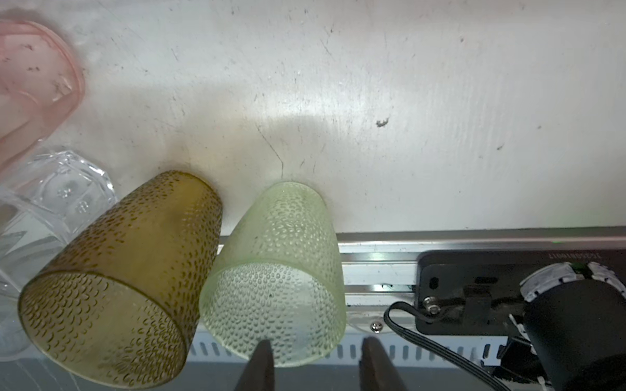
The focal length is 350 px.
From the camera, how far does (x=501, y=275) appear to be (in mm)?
234

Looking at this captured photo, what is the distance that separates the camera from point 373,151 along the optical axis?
21.2 cm

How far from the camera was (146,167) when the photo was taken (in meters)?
0.232

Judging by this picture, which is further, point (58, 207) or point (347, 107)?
point (58, 207)

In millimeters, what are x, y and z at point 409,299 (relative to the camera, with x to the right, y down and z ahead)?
(74, 73, 277)

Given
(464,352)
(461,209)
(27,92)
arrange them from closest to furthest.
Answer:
(27,92) → (461,209) → (464,352)

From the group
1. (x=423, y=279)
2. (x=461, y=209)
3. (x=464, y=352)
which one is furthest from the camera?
(x=464, y=352)

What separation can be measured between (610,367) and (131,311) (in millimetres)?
238

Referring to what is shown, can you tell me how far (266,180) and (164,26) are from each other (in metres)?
0.103

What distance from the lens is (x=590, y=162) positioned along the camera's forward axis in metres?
0.206

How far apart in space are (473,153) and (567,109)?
0.053 m

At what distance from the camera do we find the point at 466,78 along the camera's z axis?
0.607ft

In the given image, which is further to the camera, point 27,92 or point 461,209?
point 461,209

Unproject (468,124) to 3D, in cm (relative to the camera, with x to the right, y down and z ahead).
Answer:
(9.0, -3.9, 19.9)

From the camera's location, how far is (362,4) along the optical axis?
0.554 feet

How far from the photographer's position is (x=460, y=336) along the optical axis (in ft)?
0.942

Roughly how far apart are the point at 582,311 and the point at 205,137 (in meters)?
0.231

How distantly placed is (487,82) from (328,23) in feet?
0.301

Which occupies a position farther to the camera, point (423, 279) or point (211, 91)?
point (423, 279)

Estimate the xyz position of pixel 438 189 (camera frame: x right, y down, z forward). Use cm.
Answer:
(8.0, -0.4, 22.3)

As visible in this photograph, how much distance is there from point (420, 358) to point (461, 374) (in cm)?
4.0

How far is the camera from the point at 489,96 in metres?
0.189

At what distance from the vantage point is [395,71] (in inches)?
7.30
